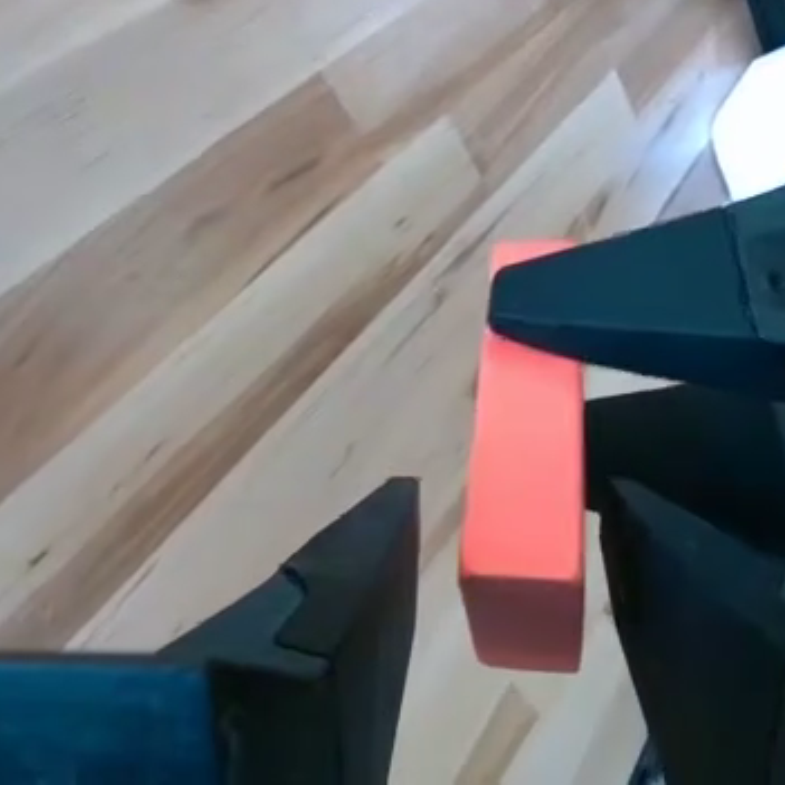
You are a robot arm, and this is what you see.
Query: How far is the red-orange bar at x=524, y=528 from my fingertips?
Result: The red-orange bar at x=524, y=528 is 2.3 cm away.
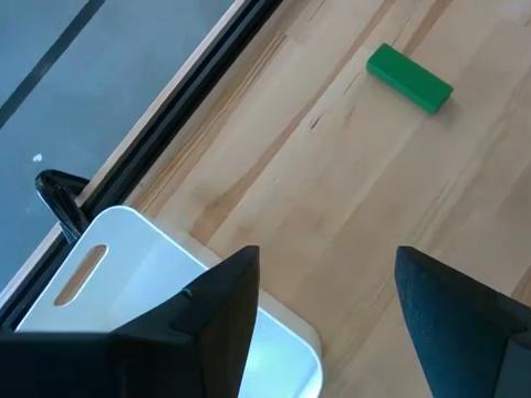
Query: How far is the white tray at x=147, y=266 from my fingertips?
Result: The white tray at x=147, y=266 is 26.8 cm away.
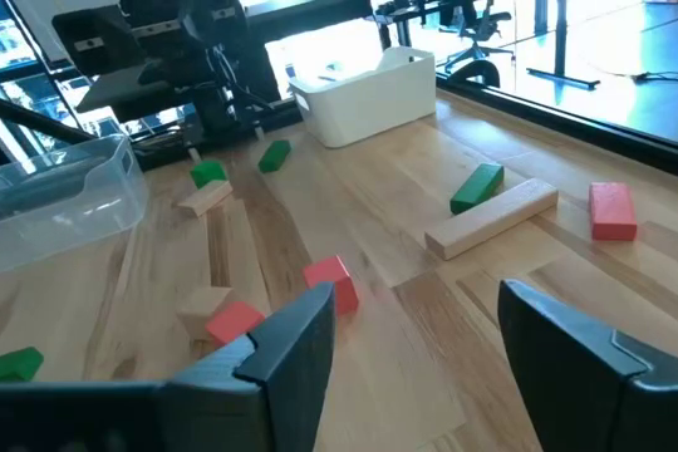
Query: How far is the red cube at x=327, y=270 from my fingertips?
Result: The red cube at x=327, y=270 is 19.3 cm away.
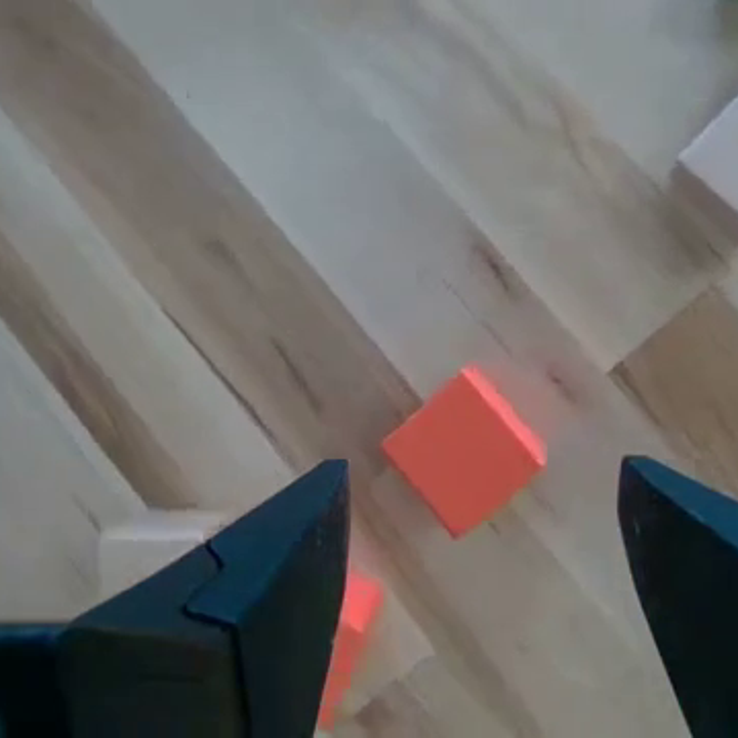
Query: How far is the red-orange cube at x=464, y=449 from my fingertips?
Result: The red-orange cube at x=464, y=449 is 5.3 cm away.
